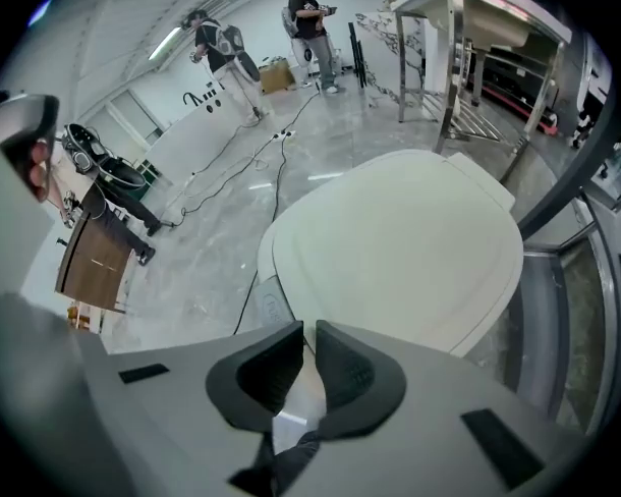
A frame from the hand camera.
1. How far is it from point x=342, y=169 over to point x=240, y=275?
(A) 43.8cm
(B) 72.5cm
(B)
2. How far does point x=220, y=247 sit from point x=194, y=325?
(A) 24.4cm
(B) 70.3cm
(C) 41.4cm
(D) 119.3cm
(C)
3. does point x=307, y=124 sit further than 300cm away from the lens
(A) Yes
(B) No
(B)
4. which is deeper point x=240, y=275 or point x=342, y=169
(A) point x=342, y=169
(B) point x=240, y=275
(A)
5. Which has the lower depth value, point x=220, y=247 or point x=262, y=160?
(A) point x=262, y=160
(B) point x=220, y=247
(B)
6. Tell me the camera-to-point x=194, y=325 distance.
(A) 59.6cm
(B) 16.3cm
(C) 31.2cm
(A)
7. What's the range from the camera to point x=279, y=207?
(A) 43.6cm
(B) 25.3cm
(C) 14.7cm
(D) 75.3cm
(D)
